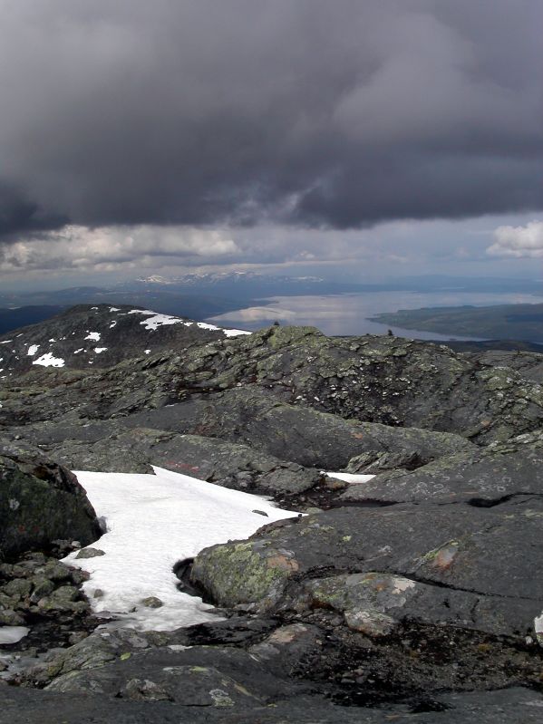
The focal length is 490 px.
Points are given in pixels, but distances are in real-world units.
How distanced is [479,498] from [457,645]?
11.4 meters

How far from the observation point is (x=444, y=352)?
4953 cm

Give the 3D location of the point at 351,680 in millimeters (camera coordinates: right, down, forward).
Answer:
(1467, 5853, 9102)

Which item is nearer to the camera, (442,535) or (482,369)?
(442,535)

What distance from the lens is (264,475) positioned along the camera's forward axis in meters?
29.7

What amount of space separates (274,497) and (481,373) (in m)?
26.6

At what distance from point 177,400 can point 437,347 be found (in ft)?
88.3

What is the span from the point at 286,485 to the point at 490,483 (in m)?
10.9

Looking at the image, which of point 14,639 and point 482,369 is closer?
point 14,639

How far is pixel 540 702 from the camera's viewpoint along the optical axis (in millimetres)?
7812

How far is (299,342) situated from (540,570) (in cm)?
4184

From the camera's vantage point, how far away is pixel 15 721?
6699 millimetres

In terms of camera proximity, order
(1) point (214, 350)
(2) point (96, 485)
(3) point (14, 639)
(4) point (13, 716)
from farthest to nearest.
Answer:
(1) point (214, 350) → (2) point (96, 485) → (3) point (14, 639) → (4) point (13, 716)

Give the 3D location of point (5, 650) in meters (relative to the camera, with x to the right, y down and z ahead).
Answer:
(-5.62, 6.10, 10.48)

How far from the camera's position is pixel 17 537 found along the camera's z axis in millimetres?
15961

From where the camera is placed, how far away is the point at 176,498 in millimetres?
22234

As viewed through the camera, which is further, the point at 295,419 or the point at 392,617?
the point at 295,419

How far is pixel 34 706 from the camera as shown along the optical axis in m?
7.20

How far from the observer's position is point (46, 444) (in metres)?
38.8

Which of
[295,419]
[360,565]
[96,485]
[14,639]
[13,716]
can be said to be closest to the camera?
[13,716]

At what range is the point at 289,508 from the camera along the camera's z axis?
84.1 feet

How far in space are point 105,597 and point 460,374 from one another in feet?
128

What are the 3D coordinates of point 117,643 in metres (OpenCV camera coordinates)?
(-3.16, 5.79, 10.16)
